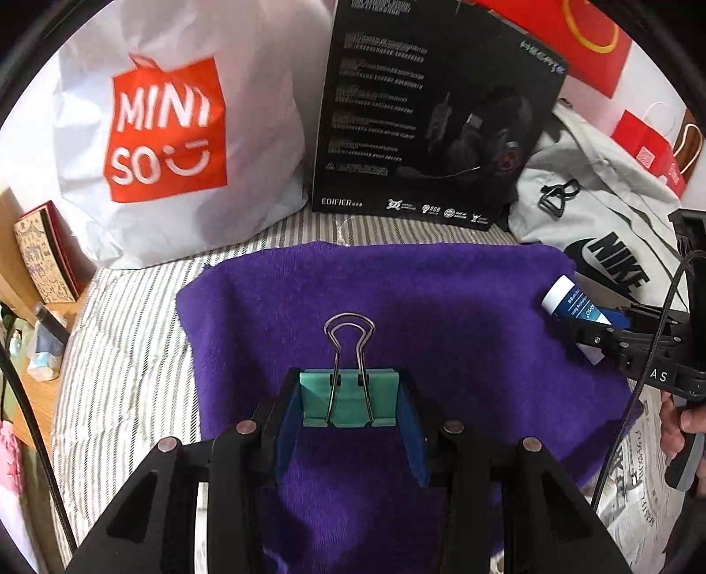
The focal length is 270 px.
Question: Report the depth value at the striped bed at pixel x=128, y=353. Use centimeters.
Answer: Approximately 15.1 cm.

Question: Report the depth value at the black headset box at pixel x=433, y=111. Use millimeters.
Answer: Roughly 171 mm from the viewpoint.

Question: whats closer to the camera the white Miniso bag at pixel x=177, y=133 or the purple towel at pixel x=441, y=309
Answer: Closer: the white Miniso bag

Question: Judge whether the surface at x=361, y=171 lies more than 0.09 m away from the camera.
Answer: Yes.

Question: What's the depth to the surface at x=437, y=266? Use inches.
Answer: About 8.0 in.

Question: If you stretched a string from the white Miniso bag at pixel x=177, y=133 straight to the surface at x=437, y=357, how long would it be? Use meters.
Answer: About 0.211 m, straight-line.

